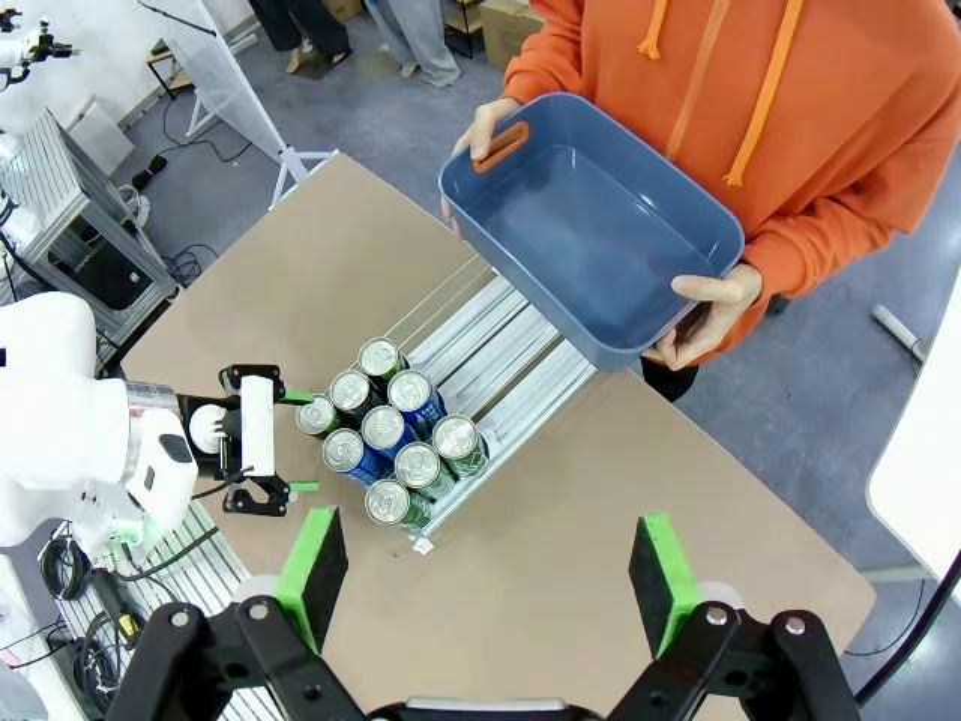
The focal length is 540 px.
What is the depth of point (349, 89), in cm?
229.5
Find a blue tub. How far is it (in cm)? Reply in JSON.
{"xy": [575, 209], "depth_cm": 60.9}
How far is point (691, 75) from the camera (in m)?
0.446
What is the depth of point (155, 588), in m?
0.843
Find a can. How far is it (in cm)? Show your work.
Location: (422, 472)
Edge pixels: (405, 485), (441, 459)
Size in the image = sqrt((441 - 405)^2 + (485 - 459)^2) = 44 px
True size: about 4.9 cm
Depth = focal length * true size / size in the image = 540 * 4.9 / 44 = 60.1 cm
